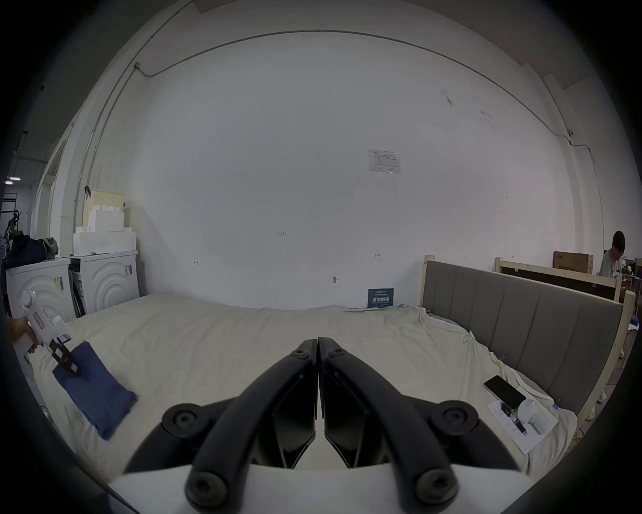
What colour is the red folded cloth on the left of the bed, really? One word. Blue
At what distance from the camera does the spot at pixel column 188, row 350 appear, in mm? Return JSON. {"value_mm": 542}
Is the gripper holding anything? No, its jaws are empty.
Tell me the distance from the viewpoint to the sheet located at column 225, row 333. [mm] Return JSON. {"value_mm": 727}
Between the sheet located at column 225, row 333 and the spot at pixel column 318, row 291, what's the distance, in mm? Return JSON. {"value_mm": 626}
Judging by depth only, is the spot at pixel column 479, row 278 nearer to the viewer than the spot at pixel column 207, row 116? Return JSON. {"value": true}
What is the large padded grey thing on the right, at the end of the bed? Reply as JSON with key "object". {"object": "headboard"}
